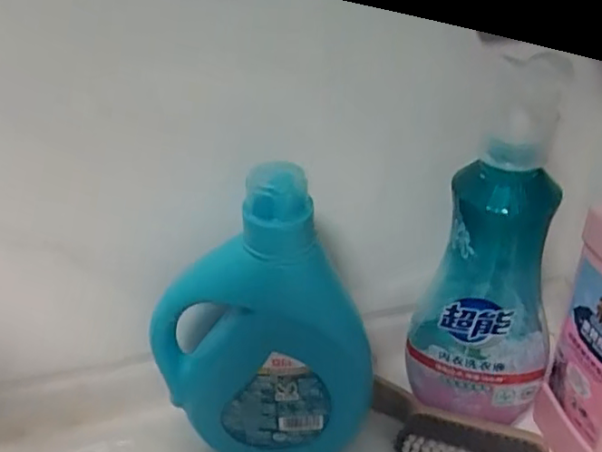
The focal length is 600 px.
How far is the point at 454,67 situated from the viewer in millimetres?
412

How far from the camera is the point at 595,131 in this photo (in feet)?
1.591

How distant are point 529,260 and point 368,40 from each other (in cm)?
20.2

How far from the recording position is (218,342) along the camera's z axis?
0.431 meters

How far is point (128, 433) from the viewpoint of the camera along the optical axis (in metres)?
0.502

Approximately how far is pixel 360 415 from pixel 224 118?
27.6 centimetres

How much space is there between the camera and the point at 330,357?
1.485 feet

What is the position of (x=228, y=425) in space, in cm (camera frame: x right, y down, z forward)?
(-5.3, 14.6, 43.9)

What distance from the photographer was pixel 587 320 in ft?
1.302

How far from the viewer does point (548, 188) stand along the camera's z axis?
374 mm

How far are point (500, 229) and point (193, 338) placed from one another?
0.222 m

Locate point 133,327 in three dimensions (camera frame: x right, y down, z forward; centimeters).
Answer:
(-13.1, 7.9, 46.9)

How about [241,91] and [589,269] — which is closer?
[241,91]

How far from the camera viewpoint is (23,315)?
17.44 inches

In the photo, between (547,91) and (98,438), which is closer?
(547,91)

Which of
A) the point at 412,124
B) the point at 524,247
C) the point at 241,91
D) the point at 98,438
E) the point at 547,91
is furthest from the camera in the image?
the point at 98,438

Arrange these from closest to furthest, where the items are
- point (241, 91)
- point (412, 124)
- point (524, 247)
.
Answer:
1. point (241, 91)
2. point (524, 247)
3. point (412, 124)

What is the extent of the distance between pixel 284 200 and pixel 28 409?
29.2cm

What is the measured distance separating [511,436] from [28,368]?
0.369 m

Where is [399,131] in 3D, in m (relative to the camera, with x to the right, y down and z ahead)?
(0.074, -0.072, 0.453)

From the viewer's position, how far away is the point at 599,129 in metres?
0.486

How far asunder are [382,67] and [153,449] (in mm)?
371
